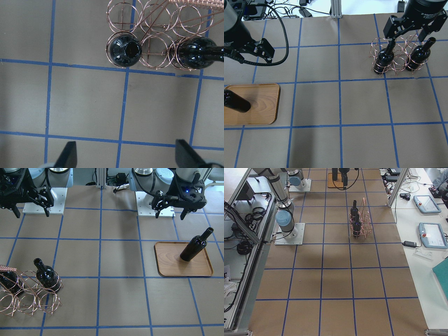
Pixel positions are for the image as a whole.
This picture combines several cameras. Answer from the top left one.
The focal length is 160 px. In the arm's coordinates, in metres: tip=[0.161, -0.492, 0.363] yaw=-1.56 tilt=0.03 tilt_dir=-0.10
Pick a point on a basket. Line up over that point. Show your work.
Basket: at (154, 21)
Spot straight below the gripper: (116, 95)
Error right in the image ≈ 0.119 m
Error up in the image ≈ 0.229 m
Image right, in the arm's axes = (cos(yaw), sin(yaw)) = (cos(-1.56), sin(-1.56)) = (0.011, -1.000)
Image up, in the arm's axes = (-sin(yaw), cos(yaw)) = (1.000, 0.011)
Move = error right · image right + error up · image up = 0.119 · (0.011, -1.000) + 0.229 · (1.000, 0.011) = (0.230, -0.116) m
New position = tip + move = (0.161, -0.492) + (0.230, -0.116) = (0.391, -0.608) m
Length of the move = √(0.230² + (-0.116)²) = 0.258 m
Lined up to begin with (within 0.02 m)? 0.258 ≥ 0.02, so no
